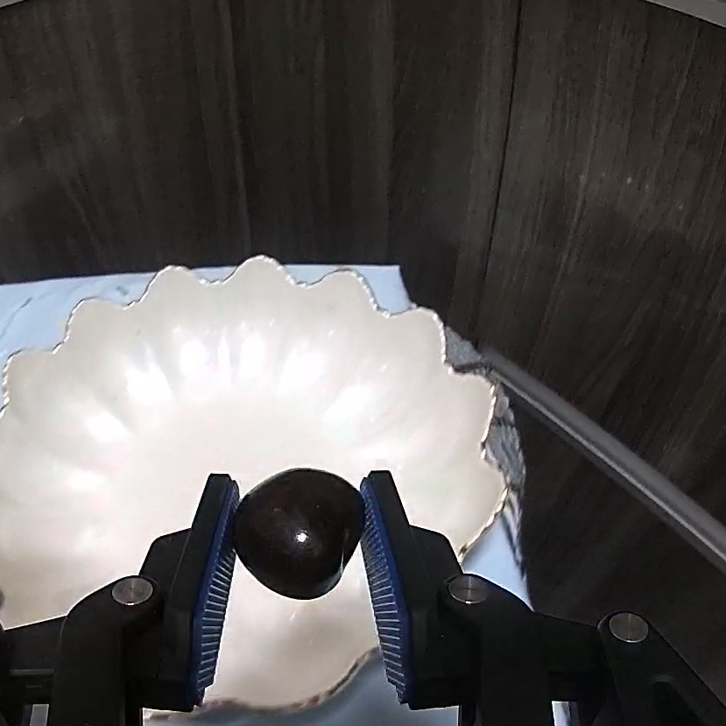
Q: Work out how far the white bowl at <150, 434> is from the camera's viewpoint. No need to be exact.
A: Approximately 34 cm
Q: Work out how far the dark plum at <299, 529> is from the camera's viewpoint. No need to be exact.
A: Approximately 10 cm
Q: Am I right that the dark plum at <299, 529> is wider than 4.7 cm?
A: No
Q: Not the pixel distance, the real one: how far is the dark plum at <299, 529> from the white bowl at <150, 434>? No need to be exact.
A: Approximately 26 cm
